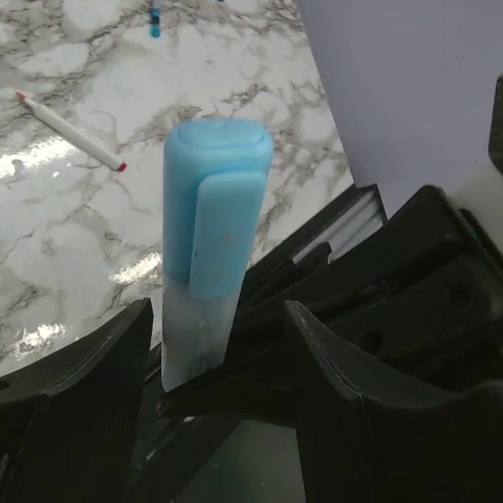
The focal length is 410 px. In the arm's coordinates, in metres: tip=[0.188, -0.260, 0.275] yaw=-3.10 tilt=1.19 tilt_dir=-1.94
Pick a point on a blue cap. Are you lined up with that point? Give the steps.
Blue cap: pixel (217, 157)
Spot straight below the gripper: (6, 312)
Gap right in the picture ≈ -0.046 m (measured parallel to the ground, though from here the point appears right of the landing spot)
Gap up in the picture ≈ 0.030 m
Picture right, in the arm's axes = (cos(yaw), sin(yaw)) = (cos(-3.10), sin(-3.10)) = (-0.999, -0.042)
Picture up, in the arm's axes = (-sin(yaw), cos(yaw)) = (0.042, -0.999)
Move = gap right × picture right + gap up × picture up = -0.046 × (-0.999, -0.042) + 0.030 × (0.042, -0.999) = (0.047, -0.028) m
Goal = tip + move = (0.188, -0.260) + (0.047, -0.028) = (0.235, -0.288) m
Distance to move = √(0.047² + (-0.028)²) = 0.055 m
Lined up (within 0.02 m)? 0.055 ≥ 0.02, so no
